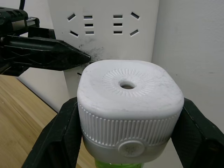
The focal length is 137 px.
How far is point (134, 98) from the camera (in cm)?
6.6
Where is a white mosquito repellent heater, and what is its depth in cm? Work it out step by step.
Position in the image: (130, 94)
Opposite edges: (78, 114), (180, 114)
Size in the image = 180 - 78 = 102 px
True size ≈ 5.1 cm
Distance from the camera = focal length × true size / size in the image = 137 × 5.1 / 102 = 6.8 cm
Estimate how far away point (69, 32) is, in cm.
11.5
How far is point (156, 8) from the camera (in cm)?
11.0
